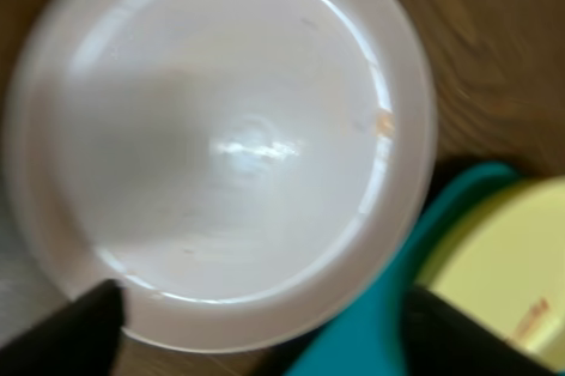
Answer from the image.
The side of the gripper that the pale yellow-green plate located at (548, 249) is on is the right.
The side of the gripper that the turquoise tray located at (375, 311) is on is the right.
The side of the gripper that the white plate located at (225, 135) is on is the left.
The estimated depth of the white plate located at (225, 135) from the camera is eighteen centimetres.
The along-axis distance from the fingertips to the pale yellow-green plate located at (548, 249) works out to sixteen centimetres.
